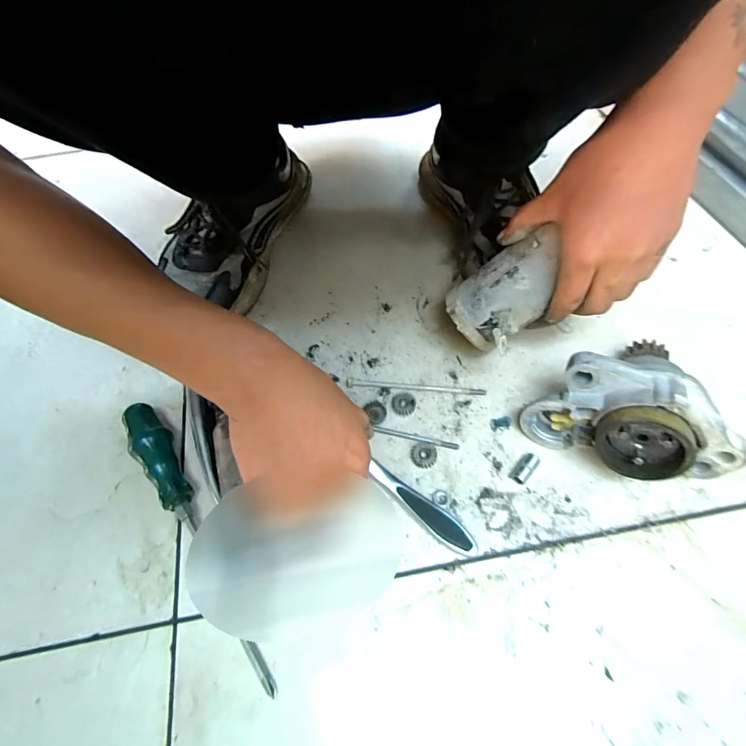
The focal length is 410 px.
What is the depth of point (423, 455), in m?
0.344
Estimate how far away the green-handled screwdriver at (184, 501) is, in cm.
31.3
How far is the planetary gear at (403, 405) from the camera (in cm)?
37.0
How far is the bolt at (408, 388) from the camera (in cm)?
37.9
